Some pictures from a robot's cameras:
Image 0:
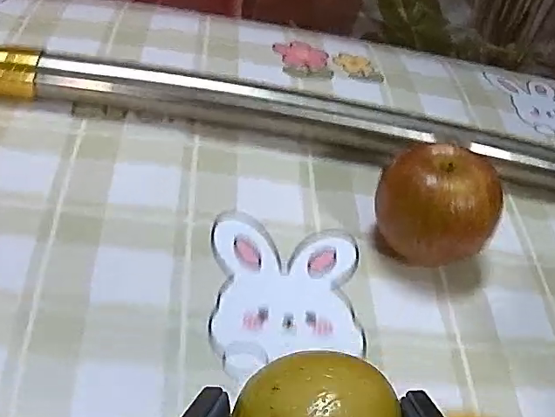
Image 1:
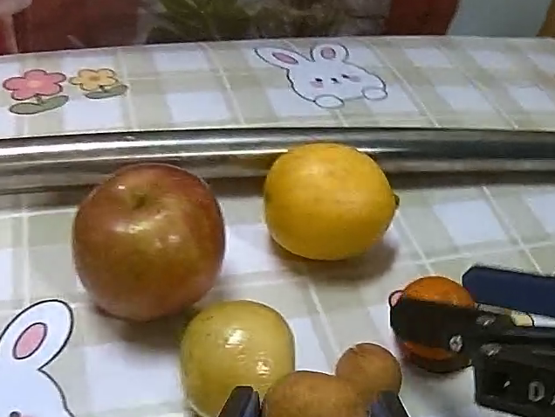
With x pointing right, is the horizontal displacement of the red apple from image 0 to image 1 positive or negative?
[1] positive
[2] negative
2
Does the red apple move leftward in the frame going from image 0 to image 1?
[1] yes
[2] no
1
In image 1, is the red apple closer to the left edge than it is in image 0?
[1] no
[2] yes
2
